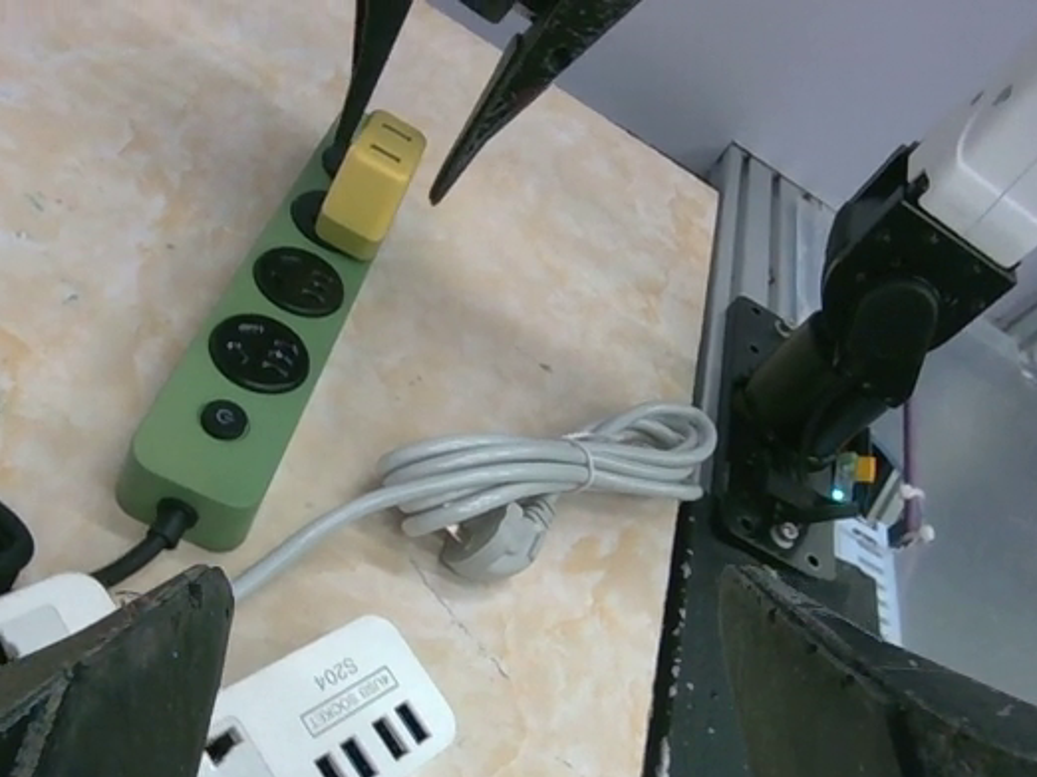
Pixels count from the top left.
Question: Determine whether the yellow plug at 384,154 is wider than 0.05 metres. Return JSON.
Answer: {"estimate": false}

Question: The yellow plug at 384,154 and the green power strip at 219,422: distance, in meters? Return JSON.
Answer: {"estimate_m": 0.128}

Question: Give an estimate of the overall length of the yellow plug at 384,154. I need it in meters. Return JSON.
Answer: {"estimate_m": 0.058}

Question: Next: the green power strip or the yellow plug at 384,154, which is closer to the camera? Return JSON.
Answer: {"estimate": "green power strip"}

